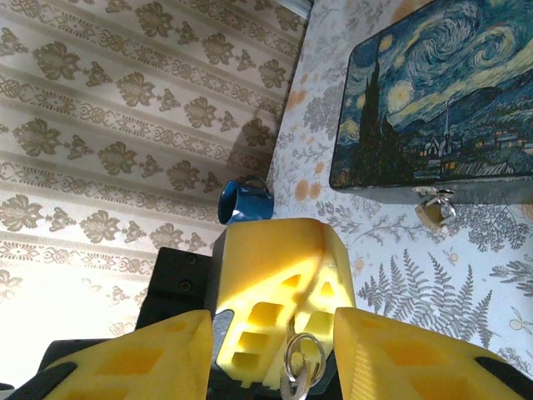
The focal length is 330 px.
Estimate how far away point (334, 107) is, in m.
0.544
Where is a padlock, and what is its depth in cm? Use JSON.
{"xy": [435, 210], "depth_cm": 31.6}
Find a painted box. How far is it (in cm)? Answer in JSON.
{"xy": [433, 100], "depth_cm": 27.4}
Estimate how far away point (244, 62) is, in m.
0.729
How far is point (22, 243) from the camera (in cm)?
59.6
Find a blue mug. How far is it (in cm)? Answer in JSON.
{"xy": [246, 202], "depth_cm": 60.8}
